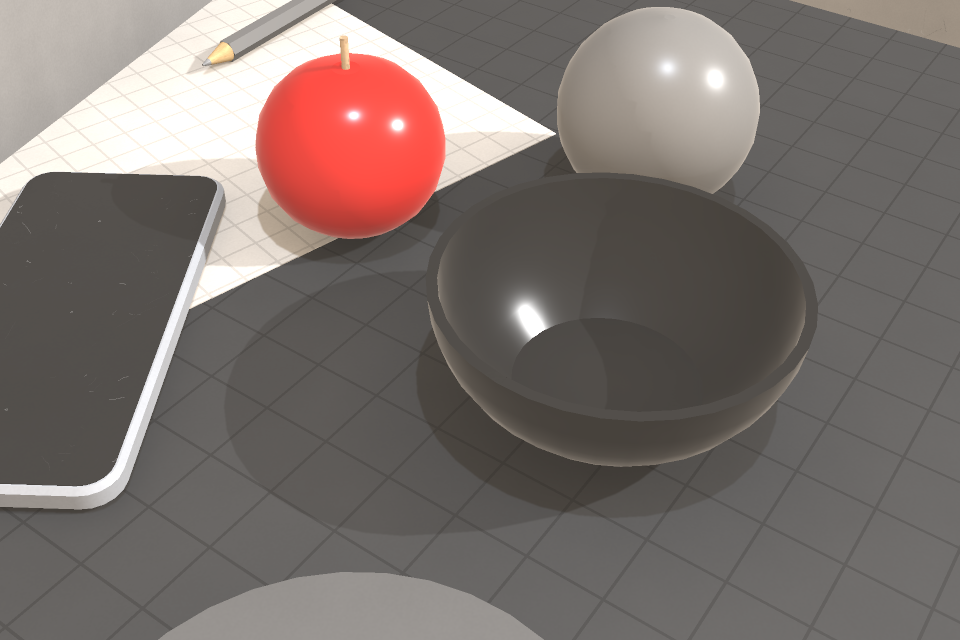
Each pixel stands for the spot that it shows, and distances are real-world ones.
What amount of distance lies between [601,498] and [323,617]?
0.086m

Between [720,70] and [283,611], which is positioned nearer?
[283,611]

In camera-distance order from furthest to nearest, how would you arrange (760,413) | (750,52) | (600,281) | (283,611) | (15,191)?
(750,52)
(15,191)
(600,281)
(760,413)
(283,611)

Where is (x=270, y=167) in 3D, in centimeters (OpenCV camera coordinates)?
(-6.4, -4.7, 33.7)

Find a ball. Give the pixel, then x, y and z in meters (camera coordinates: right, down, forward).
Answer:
[659, 100], at (0.054, -0.067, 0.332)

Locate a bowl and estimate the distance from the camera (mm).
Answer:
(619, 315), 329 mm

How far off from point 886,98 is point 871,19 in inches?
11.37

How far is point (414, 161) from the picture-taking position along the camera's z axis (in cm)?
33.5

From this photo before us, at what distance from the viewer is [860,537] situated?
0.901ft

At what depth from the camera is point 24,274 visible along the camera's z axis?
334mm

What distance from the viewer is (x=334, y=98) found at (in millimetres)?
327

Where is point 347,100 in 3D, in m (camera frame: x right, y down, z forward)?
(-0.040, -0.066, 0.327)

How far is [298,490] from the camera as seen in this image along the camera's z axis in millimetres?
283

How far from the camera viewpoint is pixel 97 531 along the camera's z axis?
0.893 feet

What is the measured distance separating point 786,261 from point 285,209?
0.505ft

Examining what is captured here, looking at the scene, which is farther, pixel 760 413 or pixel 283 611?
pixel 760 413

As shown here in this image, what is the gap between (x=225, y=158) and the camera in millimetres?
400

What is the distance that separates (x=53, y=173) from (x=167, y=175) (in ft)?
0.128

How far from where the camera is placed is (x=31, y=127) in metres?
0.405
